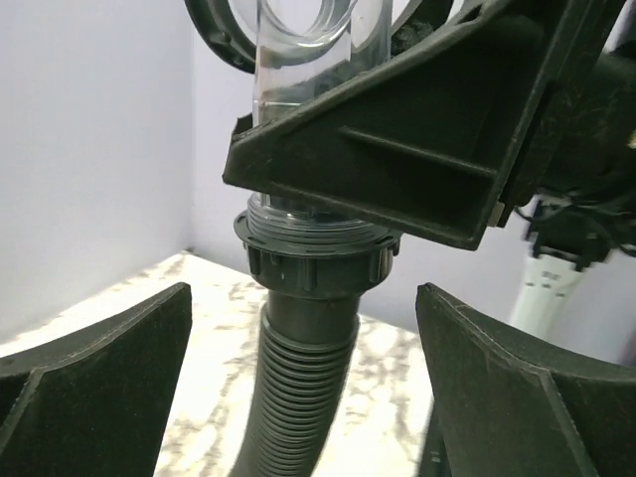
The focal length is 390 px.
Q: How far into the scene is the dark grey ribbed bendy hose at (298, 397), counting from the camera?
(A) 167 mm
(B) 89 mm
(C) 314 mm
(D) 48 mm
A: A
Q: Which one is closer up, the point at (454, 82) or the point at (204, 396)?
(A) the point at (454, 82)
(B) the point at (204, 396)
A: A
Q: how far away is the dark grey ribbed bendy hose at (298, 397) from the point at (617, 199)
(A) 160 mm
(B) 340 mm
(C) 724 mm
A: A
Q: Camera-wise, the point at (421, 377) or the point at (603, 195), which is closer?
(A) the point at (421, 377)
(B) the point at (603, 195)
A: B
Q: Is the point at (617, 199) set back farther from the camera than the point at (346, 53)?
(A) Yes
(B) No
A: A
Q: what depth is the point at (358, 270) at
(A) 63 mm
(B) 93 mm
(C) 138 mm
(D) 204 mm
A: C
